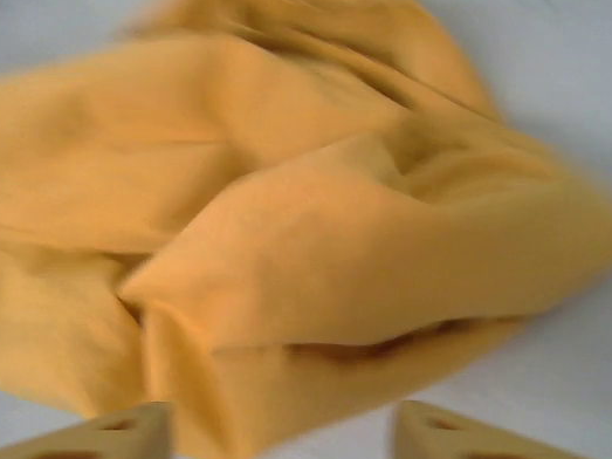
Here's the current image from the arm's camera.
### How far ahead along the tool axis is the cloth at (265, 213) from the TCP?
About 72 millimetres along the axis.

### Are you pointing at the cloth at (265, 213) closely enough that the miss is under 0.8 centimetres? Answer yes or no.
no

